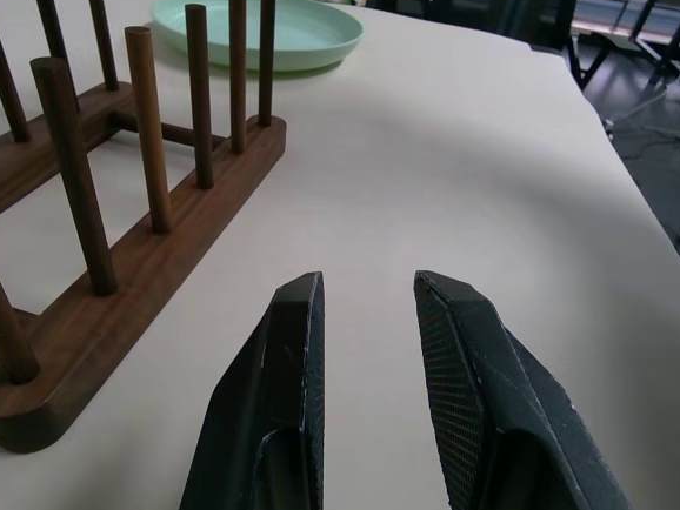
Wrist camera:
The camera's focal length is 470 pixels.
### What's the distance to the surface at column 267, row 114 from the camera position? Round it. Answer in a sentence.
In camera coordinates, the surface at column 267, row 114 has a depth of 27cm.

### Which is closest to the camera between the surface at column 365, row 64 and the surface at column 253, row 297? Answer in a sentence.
Depth-wise, of the surface at column 365, row 64 and the surface at column 253, row 297, the nearer is the surface at column 253, row 297.

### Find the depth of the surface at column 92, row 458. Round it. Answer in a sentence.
The photo places the surface at column 92, row 458 at a depth of 13cm.

